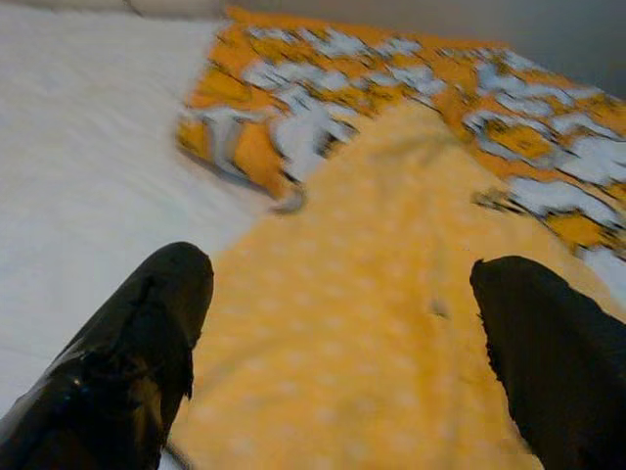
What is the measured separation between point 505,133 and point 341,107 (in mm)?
264

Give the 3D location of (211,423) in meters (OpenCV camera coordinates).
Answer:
(-0.059, 0.113, 0.237)

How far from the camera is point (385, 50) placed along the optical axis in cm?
95.4

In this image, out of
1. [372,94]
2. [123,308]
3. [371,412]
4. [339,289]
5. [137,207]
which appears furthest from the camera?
[372,94]

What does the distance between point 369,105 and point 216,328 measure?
49.7 cm

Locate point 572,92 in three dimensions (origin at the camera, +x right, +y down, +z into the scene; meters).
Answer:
(0.561, -0.301, 0.846)

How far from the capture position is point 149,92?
0.64 m

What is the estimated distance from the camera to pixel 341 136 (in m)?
0.45

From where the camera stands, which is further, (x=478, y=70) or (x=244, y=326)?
(x=478, y=70)

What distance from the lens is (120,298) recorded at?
73mm

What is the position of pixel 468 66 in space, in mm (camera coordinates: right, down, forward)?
(363, -385, 912)

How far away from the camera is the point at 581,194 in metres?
0.49

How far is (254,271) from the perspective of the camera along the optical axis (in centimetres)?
31.3

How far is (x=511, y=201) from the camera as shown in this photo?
14.13 inches

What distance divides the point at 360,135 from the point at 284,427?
0.28 metres

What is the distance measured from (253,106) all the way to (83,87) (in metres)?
0.28

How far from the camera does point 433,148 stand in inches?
16.42

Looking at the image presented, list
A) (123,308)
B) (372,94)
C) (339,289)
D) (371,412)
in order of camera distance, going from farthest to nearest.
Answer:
(372,94)
(339,289)
(371,412)
(123,308)

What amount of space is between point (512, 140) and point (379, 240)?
40.4 cm

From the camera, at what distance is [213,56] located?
78.7cm

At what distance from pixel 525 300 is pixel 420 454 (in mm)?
181

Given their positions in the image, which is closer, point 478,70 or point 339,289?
point 339,289
